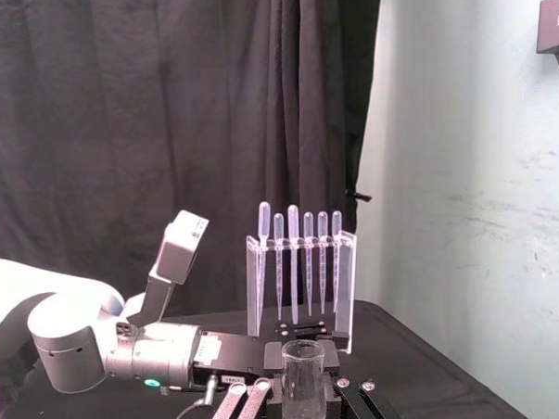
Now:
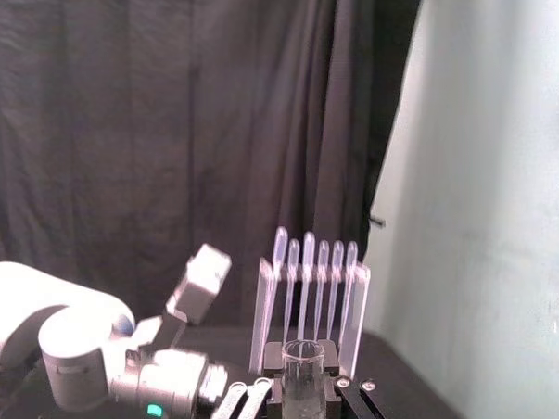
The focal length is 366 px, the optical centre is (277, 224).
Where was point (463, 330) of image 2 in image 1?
[457, 292]
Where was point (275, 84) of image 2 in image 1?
[248, 70]
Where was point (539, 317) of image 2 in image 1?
[526, 269]
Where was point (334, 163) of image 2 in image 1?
[313, 142]
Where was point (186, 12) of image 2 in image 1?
[150, 6]
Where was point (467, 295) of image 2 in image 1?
[457, 258]
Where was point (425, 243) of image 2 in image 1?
[411, 213]
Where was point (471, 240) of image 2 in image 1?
[455, 204]
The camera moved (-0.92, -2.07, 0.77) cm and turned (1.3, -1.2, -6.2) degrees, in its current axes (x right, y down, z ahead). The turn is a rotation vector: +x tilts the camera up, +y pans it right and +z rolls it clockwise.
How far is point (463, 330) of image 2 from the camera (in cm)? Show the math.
Same point in image 1: (457, 292)
Lens distortion: small
Without the rotation = (457, 292) rotated by (-1.3, 1.2, 6.2) degrees = (459, 321)
Parallax in y = 321 - 330 = -9 px, too small to triangulate
Estimated depth ≈ 92.8 cm
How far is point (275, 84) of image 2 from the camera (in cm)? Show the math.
Same point in image 1: (248, 70)
Lens distortion: small
Without the rotation = (248, 70) rotated by (-1.3, 1.2, 6.2) degrees = (272, 78)
Parallax in y = 78 - 84 = -6 px, too small to triangulate
Estimated depth ≈ 100.9 cm
